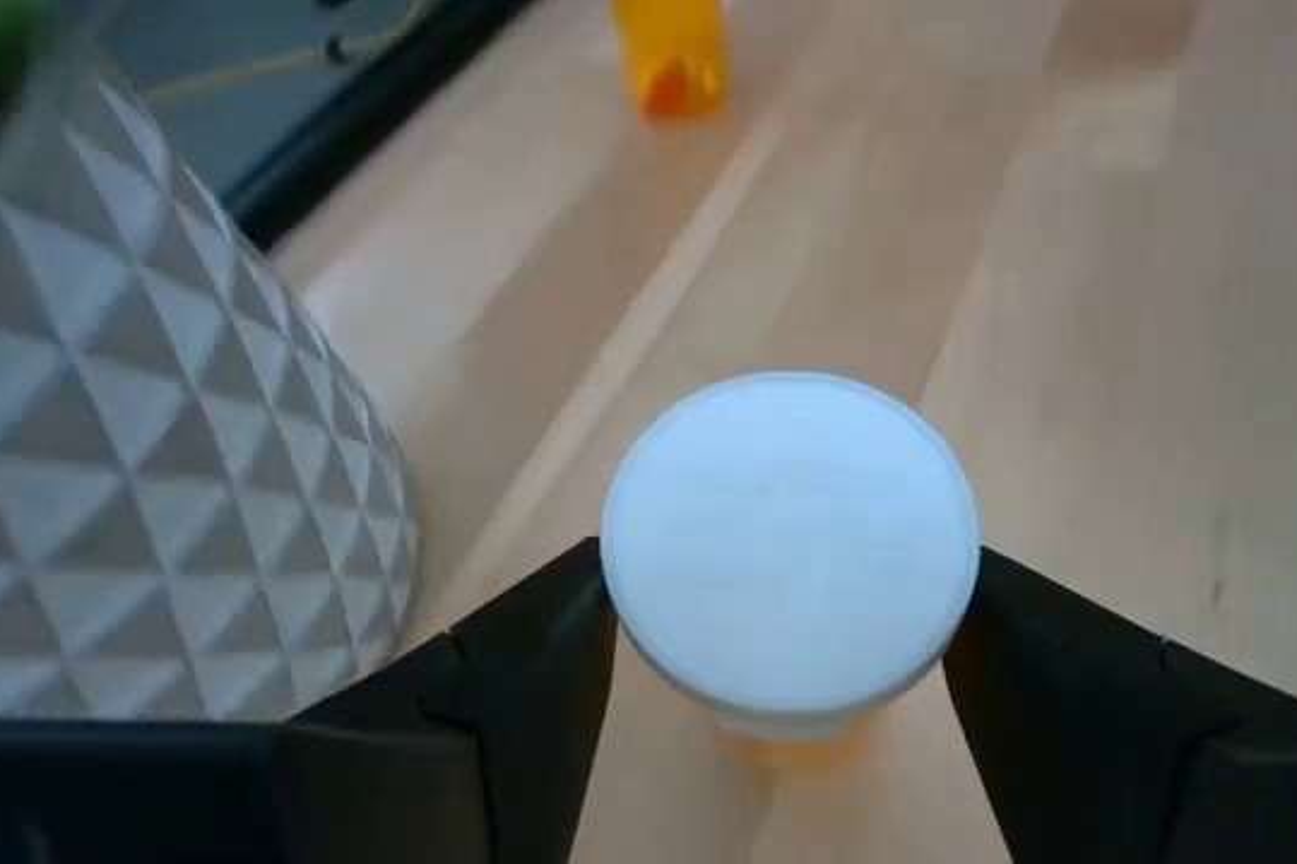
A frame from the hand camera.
### If a cloth is pulled across the picture starting from the right edge, which gets covered first: the white cap @ (790, 535) or the potted plant @ (164, 537)?
the white cap

### A tray lid slides in from the camera's right side. Which is hidden last: the potted plant @ (164, 537) or the white cap @ (790, 535)?
the potted plant

